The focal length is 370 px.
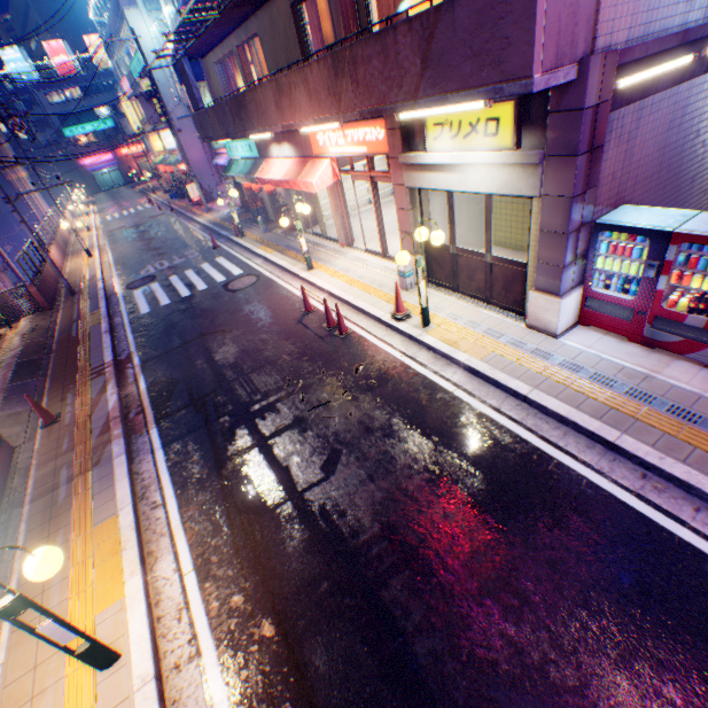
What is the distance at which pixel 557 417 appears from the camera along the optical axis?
5.85 m

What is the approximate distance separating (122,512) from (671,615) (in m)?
7.31

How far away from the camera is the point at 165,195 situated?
39.2 meters

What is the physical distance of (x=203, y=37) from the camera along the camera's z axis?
1259 centimetres

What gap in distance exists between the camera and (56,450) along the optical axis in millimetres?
7584

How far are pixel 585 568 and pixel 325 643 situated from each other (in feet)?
10.1

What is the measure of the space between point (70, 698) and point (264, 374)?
5.77 m

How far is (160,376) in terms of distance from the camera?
31.2 feet

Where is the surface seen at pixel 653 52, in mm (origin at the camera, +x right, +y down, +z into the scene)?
(4438, -4476, 5489)

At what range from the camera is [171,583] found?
5030mm

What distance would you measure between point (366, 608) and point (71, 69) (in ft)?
278

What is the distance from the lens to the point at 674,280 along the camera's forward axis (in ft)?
19.0

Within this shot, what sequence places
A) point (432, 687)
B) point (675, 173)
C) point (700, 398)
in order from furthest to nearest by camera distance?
point (675, 173)
point (700, 398)
point (432, 687)

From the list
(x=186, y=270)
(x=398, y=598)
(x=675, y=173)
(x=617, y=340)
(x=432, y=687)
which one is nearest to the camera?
(x=432, y=687)

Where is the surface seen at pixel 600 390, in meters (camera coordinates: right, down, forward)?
(3.97, 0.59, 5.98)

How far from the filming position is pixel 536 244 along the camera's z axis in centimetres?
680

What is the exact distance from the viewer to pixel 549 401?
19.7 ft

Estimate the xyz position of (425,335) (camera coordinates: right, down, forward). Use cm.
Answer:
(158, -41, 822)

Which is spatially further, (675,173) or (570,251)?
(675,173)

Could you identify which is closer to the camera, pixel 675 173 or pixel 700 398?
pixel 700 398

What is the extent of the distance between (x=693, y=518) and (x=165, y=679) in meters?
6.40

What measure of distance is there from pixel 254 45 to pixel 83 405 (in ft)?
44.0

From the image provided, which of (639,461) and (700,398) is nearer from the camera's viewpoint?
(639,461)
